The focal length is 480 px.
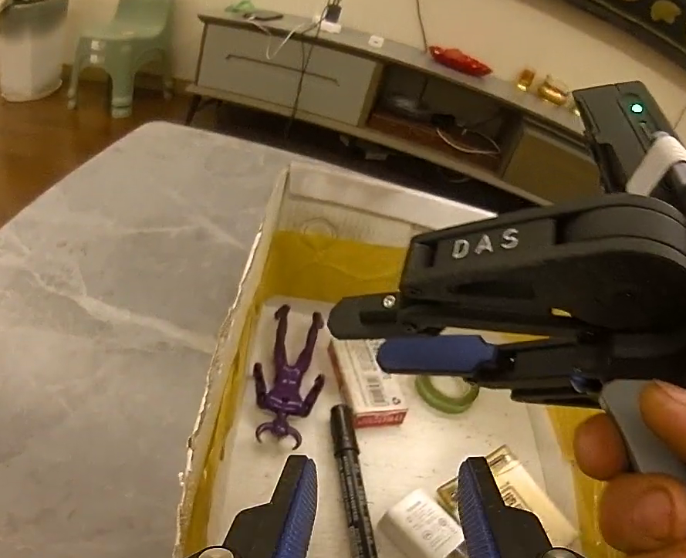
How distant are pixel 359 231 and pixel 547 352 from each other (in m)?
0.174

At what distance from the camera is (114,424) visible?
257mm

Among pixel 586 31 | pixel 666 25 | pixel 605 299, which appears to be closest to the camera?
pixel 605 299

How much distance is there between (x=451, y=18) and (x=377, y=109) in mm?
466

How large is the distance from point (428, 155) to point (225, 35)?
79.1 centimetres

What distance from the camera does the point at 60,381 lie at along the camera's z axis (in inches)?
10.58

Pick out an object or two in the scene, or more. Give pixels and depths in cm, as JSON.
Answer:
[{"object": "worktop", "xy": [27, 329], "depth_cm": 29.2}, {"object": "marker", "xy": [356, 515], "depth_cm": 23.5}, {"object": "charger plug", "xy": [428, 530], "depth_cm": 22.7}]

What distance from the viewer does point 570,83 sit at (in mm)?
1560

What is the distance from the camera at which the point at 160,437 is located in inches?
10.19

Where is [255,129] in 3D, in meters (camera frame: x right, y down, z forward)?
(-0.337, -0.574, 1.738)

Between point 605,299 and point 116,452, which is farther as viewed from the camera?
point 116,452

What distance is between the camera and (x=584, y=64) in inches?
59.03

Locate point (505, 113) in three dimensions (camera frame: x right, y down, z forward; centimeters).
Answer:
(56.5, -61.0, 157.1)

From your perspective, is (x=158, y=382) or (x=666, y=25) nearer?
(x=158, y=382)

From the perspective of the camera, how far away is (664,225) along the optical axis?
0.310ft

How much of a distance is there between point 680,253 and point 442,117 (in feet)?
5.464

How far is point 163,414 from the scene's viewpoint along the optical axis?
0.271m

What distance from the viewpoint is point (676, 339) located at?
10.4 cm
